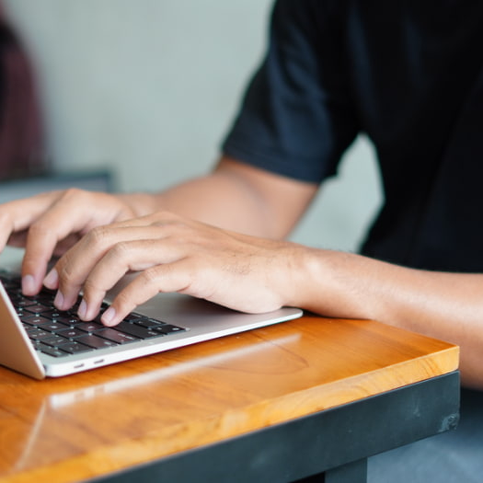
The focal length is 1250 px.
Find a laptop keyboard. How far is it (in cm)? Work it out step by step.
Pixel: (74, 329)
Opposite edges: (16, 311), (185, 329)
Size in the image = √((185 − 16)² + (329 − 311)²) = 170 px
Physical size ≈ 11.7 cm
Distance = focal length × physical size ÷ size in the image = 1250 × 11.7 ÷ 170 = 86.0 cm
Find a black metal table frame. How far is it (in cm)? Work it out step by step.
Pixel: (316, 442)
Opposite edges: (95, 481), (459, 407)
Size in the image = √((459 − 95)² + (481 − 407)²) = 371 px
Physical size ≈ 23.0 cm
Distance = focal length × physical size ÷ size in the image = 1250 × 23.0 ÷ 371 = 77.5 cm
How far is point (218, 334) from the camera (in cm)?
85.7
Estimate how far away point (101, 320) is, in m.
0.87
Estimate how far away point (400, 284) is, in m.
0.93
